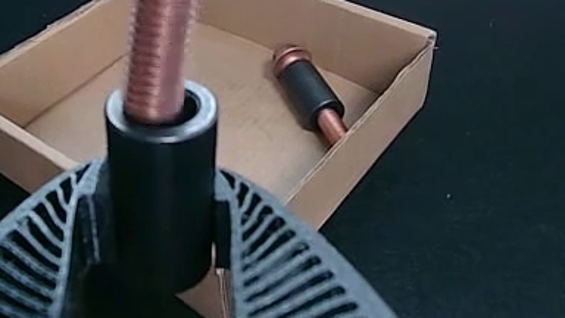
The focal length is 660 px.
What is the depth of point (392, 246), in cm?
28.6
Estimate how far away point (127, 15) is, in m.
0.40
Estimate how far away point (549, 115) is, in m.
0.35
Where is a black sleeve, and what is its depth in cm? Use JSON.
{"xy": [158, 143], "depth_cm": 10.5}
